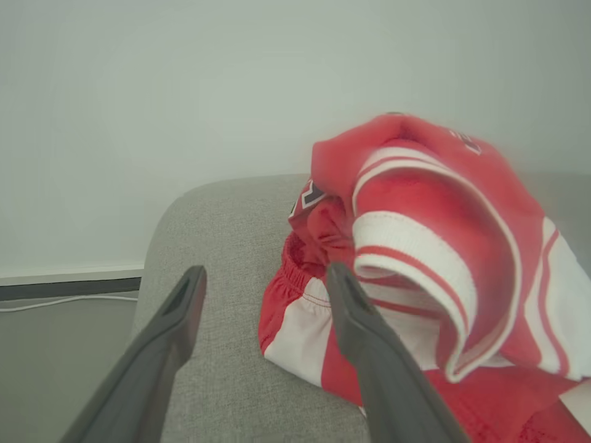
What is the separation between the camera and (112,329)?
1.789 feet

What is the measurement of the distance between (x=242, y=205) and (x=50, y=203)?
40.9cm

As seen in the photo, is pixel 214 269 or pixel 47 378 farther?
pixel 47 378

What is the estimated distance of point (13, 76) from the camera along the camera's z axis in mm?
373

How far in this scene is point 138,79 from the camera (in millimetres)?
419

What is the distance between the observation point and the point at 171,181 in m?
0.523

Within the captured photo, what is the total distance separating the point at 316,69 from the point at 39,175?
0.471 meters

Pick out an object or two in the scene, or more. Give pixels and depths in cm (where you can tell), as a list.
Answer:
- clothing [422,246]
- seat [213,246]: 26.1 cm

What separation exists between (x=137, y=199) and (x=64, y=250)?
0.644ft

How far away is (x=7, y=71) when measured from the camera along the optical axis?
36.7cm

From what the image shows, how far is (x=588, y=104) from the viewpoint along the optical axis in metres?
0.645

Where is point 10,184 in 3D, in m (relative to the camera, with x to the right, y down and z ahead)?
(-0.469, -0.063, 0.449)

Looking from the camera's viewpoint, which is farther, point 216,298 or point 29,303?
point 29,303

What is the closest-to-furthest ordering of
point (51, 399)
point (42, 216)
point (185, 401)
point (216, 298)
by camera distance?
point (185, 401) < point (216, 298) < point (51, 399) < point (42, 216)

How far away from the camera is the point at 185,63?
425 millimetres

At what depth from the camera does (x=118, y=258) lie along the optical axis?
0.591m

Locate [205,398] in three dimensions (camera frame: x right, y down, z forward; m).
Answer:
(-0.049, 0.098, 0.156)

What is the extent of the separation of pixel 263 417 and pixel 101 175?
49.1 cm
